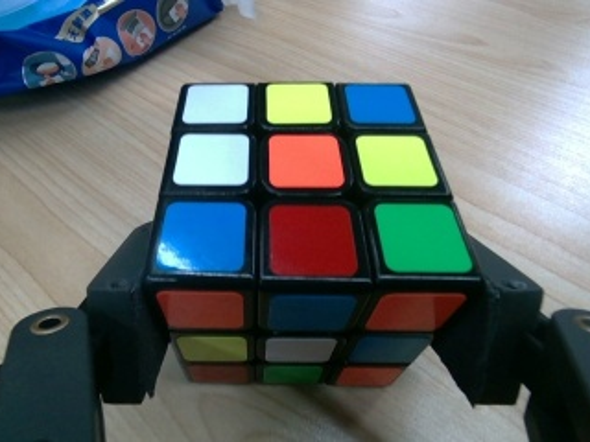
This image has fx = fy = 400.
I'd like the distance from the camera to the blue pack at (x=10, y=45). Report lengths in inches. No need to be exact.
6 inches.
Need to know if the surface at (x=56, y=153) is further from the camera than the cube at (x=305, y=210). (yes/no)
Yes.
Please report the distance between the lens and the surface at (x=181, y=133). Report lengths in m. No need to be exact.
0.08 meters.
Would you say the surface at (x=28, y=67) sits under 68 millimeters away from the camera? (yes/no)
No.
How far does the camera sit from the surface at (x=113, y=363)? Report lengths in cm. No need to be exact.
6 centimeters.
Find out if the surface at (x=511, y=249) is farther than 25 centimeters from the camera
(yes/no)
No.
